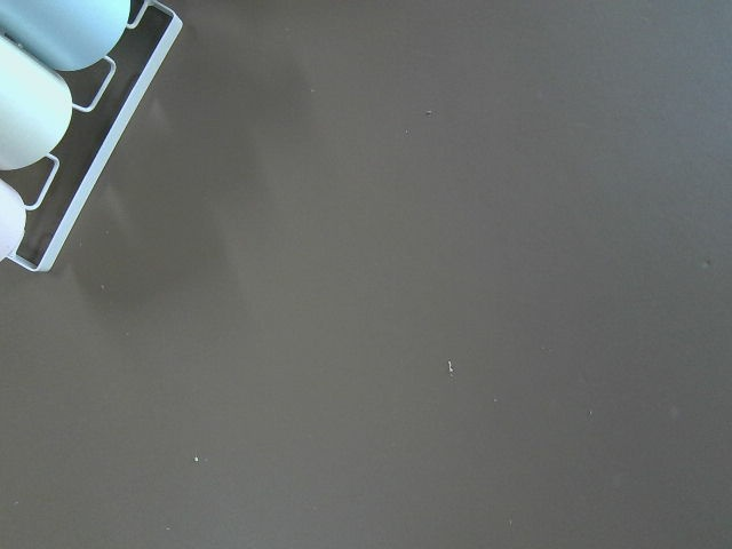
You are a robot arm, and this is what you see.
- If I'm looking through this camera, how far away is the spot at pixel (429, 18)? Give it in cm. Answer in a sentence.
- The spot at pixel (429, 18) appears at a camera distance of 40.0 cm.
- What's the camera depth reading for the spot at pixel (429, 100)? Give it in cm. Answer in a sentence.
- By my estimate, the spot at pixel (429, 100) is 39.9 cm from the camera.
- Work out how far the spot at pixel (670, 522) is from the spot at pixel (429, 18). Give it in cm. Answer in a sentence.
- Measured point to point, the spot at pixel (670, 522) and the spot at pixel (429, 18) are 41.1 cm apart.
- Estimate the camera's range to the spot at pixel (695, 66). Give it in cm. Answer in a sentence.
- Seen from the camera, the spot at pixel (695, 66) lies at a depth of 39.0 cm.
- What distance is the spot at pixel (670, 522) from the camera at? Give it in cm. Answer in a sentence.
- From where the picture was taken, the spot at pixel (670, 522) is about 38.4 cm away.
